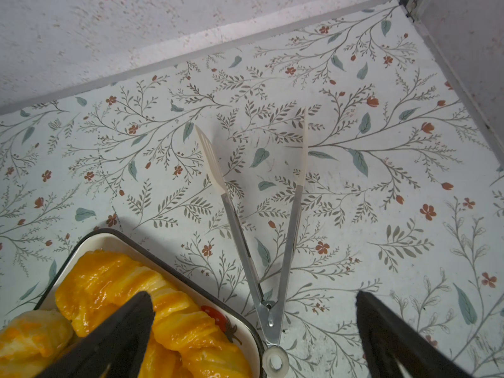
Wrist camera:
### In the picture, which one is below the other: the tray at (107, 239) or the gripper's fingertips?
The gripper's fingertips

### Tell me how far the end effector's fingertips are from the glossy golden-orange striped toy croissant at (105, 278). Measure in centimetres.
21.1 cm

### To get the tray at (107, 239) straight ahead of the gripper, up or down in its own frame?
Down

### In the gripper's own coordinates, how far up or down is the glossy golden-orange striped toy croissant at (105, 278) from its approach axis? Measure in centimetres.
Down: 9.9 cm

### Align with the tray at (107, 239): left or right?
Left

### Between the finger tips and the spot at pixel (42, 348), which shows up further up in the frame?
The finger tips

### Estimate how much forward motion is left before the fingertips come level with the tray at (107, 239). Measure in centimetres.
14.7 cm

